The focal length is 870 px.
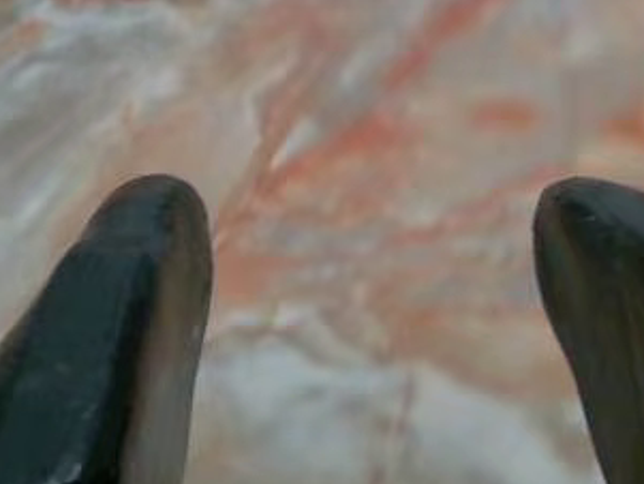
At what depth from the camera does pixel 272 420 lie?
0.247 m

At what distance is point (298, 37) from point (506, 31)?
0.323ft

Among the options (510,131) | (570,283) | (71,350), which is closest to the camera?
(71,350)

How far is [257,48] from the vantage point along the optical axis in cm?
40.0

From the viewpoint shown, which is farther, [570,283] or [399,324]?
[399,324]

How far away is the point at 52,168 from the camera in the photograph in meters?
0.379

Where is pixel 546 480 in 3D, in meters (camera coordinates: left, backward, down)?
(-0.052, -0.212, 0.055)

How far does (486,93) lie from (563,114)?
0.109 feet

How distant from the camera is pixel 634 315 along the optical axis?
0.080 meters

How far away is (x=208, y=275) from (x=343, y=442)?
0.137 m

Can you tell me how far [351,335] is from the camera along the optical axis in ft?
0.853

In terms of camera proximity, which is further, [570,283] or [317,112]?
[317,112]

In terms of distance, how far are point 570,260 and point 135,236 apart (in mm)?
48

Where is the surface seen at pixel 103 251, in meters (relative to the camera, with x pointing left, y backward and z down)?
(0.019, -0.077, 0.001)

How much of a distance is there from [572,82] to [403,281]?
0.104 meters

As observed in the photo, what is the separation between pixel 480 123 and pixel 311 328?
10.1cm

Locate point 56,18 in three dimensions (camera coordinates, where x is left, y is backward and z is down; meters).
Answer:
(0.160, -0.503, -0.134)

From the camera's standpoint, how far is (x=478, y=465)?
0.720 feet

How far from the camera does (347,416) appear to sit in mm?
240

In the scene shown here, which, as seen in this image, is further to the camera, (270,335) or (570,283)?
(270,335)

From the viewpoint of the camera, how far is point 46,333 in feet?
0.221

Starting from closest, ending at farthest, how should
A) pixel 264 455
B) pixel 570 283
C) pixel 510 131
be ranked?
1. pixel 570 283
2. pixel 264 455
3. pixel 510 131

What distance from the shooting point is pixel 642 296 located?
0.078 metres
